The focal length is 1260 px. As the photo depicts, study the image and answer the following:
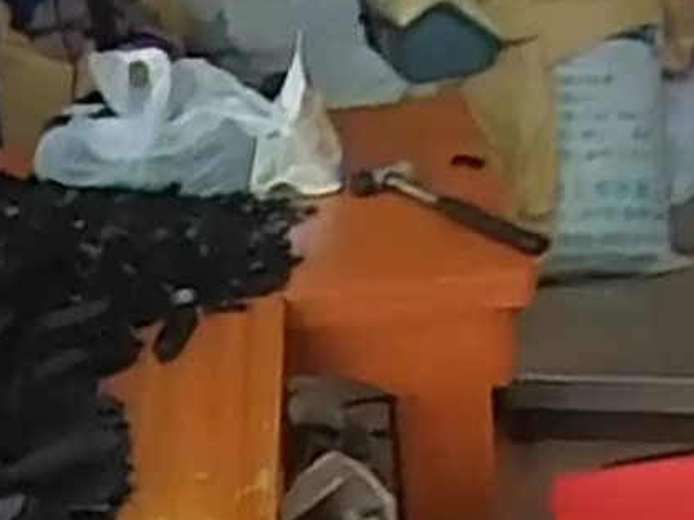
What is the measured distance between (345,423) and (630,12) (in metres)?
1.139

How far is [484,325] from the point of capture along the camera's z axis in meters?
1.028

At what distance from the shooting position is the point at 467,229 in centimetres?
112.0

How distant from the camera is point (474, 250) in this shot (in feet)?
3.488

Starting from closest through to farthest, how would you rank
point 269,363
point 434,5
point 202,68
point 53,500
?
point 53,500, point 269,363, point 202,68, point 434,5

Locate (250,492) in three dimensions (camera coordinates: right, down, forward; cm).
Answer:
(-5.8, 14.1, 75.8)

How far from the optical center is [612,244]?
2.260m

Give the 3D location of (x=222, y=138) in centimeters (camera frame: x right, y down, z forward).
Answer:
(-12.0, -11.7, 121.4)

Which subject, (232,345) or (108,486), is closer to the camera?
(108,486)

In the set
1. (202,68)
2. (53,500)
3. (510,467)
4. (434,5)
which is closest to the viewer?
(53,500)

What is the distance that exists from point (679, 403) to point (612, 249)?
0.540 meters

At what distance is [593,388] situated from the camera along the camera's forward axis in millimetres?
1758

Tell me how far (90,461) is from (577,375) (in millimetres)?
1084

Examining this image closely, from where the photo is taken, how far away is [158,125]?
1207 millimetres

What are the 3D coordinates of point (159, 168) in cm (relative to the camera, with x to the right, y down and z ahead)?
(-18.0, -8.9, 120.5)

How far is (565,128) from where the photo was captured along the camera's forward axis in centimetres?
230.3

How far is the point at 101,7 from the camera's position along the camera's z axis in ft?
7.740

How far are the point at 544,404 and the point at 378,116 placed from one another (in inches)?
19.85

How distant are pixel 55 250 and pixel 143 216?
0.374 ft

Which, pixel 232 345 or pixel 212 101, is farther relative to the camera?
pixel 212 101

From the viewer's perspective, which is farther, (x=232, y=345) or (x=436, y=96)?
(x=436, y=96)

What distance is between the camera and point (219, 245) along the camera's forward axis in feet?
3.582

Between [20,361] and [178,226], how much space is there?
0.294 m
